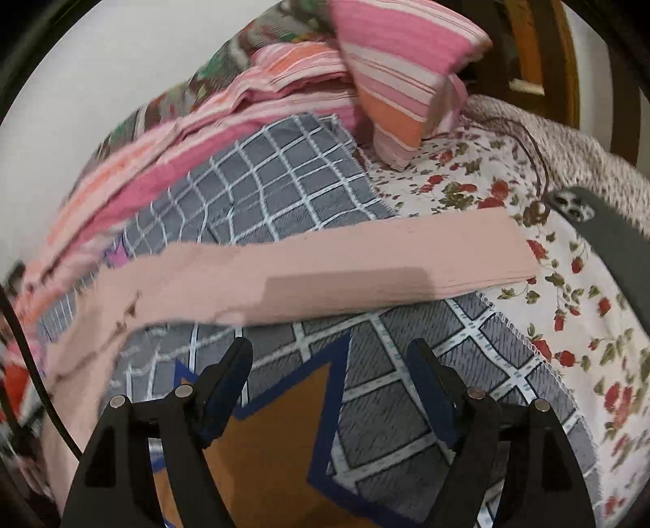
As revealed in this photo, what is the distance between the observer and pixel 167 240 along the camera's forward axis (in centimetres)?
31.8

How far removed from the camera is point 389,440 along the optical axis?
84mm

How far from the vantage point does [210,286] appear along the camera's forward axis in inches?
7.81

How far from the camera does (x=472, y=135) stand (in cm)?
26.1

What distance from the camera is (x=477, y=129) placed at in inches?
10.67

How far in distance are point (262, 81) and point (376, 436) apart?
0.422 meters

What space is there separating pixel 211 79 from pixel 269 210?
0.384m

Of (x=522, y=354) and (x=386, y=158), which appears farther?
(x=386, y=158)

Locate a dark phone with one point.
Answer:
(601, 232)

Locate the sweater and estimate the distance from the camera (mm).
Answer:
(325, 268), 176 mm

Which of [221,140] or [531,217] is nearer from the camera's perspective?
[531,217]

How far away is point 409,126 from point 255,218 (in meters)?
0.191

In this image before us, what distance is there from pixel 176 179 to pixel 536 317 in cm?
44.8

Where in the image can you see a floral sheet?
[568,317]

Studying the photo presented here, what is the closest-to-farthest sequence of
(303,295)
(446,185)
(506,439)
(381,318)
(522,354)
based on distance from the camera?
(506,439) → (522,354) → (381,318) → (303,295) → (446,185)

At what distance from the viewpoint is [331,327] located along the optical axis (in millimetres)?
139

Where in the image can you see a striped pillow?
[406, 73]

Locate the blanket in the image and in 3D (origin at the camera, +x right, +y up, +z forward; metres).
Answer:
[284, 191], at (-0.049, 0.095, 0.263)

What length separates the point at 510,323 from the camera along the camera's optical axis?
0.333 feet

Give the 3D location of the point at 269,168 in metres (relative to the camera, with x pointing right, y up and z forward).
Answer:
(-0.079, 0.143, 0.300)

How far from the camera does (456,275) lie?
135mm

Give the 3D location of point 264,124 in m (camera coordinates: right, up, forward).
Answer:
(-0.093, 0.217, 0.300)
